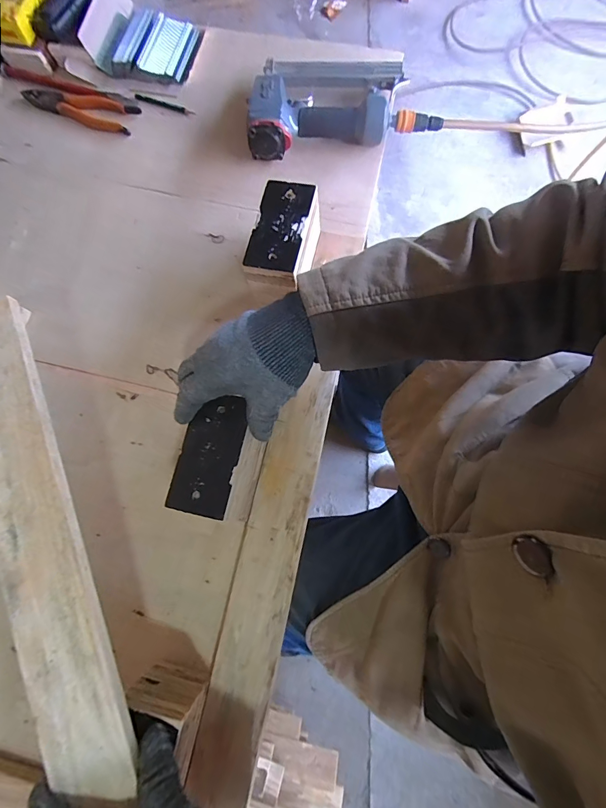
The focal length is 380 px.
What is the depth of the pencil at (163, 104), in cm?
58.5
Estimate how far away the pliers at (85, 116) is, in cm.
58.5
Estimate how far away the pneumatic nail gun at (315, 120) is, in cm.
55.3
